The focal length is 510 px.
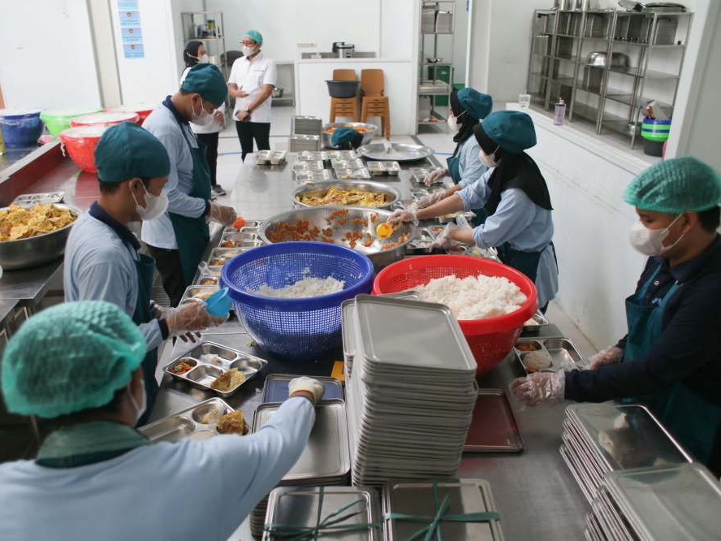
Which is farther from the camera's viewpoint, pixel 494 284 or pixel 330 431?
pixel 494 284

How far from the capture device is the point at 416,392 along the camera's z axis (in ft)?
4.04

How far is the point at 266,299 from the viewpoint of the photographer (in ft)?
6.15

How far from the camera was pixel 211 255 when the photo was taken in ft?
9.92

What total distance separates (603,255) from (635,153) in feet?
4.16

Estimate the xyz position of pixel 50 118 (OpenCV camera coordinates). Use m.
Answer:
(-3.06, -1.50, 4.99)

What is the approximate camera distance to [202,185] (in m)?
3.36

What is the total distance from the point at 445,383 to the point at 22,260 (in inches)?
108

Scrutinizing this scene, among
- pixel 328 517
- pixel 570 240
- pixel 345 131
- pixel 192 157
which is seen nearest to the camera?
pixel 328 517

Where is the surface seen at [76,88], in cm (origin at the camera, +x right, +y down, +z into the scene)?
(-444, -284, 791)

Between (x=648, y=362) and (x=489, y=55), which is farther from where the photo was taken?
(x=489, y=55)

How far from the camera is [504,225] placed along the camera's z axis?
272 centimetres

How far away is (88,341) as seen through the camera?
91 cm

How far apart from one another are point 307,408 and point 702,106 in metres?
3.80

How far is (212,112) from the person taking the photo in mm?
3288

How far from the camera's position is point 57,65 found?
7.68 metres

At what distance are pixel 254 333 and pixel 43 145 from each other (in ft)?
13.2

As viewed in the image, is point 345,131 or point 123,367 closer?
point 123,367

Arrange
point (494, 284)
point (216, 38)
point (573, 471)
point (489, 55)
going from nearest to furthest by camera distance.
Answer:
1. point (573, 471)
2. point (494, 284)
3. point (489, 55)
4. point (216, 38)

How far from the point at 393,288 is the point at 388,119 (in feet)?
26.3

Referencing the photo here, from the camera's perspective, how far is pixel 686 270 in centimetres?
167

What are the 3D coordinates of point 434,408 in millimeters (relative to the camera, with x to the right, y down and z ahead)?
(181, 335, 1261)

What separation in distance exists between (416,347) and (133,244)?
1.24 metres
